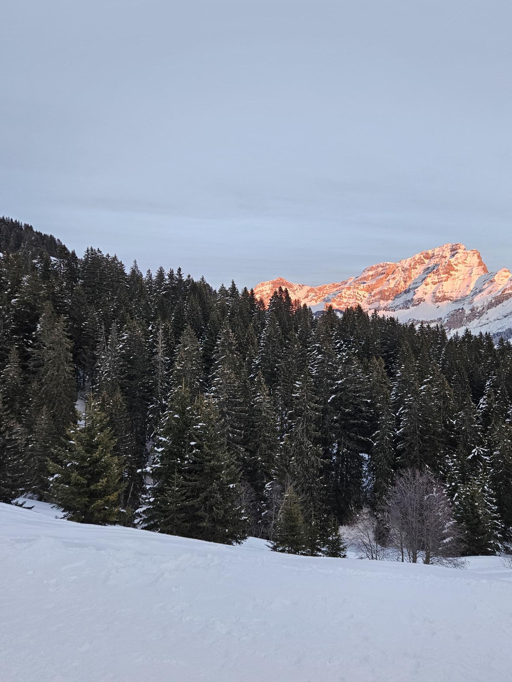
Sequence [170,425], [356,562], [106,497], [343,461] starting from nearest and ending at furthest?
[356,562] < [106,497] < [170,425] < [343,461]

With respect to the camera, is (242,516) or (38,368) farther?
(38,368)

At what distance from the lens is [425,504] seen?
27.6 m

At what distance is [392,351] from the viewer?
71.9 m

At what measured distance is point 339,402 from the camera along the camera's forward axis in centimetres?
4666

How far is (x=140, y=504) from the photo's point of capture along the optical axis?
25.9m

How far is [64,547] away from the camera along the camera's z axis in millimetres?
8583

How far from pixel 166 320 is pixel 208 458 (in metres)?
44.7

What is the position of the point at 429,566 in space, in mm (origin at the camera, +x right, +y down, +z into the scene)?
(6447, 8372, 15119)

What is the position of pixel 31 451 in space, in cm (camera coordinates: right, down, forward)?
(-1693, 836, 3172)

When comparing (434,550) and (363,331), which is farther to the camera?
(363,331)

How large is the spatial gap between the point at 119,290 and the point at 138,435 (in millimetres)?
35047

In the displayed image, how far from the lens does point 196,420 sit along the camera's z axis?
2416cm

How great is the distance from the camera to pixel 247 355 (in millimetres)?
57413

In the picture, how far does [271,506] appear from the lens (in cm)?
3440

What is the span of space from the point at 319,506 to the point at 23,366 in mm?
38356

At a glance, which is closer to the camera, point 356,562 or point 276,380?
point 356,562

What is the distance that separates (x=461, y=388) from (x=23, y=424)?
54667 millimetres

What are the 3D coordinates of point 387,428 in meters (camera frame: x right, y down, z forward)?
(13.56, 8.96, 41.73)

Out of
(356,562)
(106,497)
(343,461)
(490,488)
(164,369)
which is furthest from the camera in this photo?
(164,369)

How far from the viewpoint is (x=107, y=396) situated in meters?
41.9

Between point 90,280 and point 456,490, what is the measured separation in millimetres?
67940

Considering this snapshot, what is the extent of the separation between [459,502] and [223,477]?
2170 centimetres
